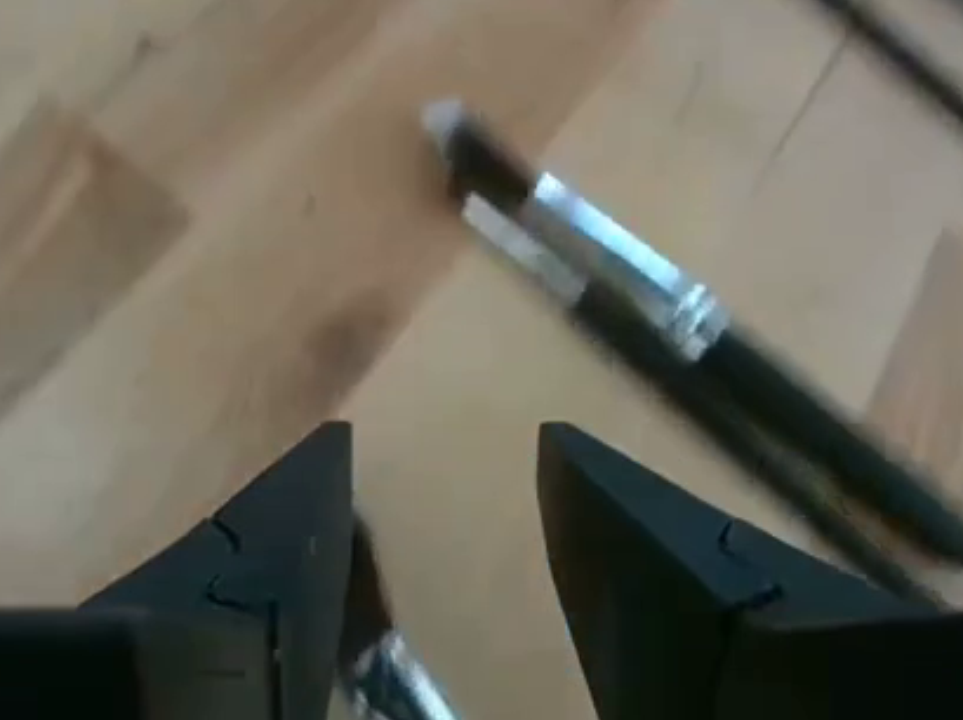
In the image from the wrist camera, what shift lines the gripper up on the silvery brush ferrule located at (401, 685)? left 0.7 cm; down 4.5 cm
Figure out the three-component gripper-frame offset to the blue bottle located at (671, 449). no blue bottle visible
